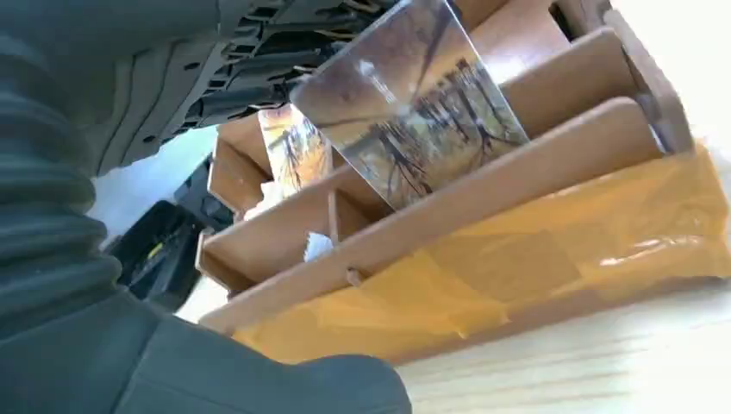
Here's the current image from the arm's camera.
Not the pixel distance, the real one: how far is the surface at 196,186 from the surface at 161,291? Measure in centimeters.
15.4
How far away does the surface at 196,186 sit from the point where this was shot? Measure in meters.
0.501
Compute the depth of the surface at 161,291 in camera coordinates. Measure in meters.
0.512
